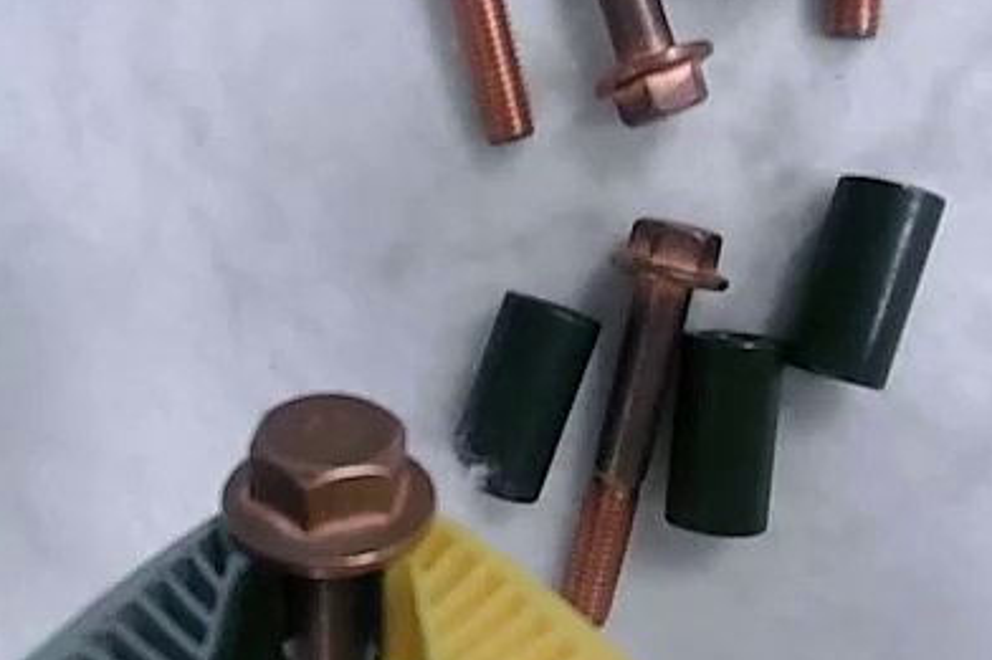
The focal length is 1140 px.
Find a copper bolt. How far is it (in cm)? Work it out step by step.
Position in the image: (669, 259)
Opposite edges: (624, 558), (678, 224)
Apparent size = sqrt((678 - 624)^2 + (558 - 224)^2) = 338 px
True size: about 6.3 cm
Depth = focal length * true size / apparent size = 1140 * 6.3 / 338 = 21.2 cm
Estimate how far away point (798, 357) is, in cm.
20.2
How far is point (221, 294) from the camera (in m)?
0.214
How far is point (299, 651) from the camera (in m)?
0.123
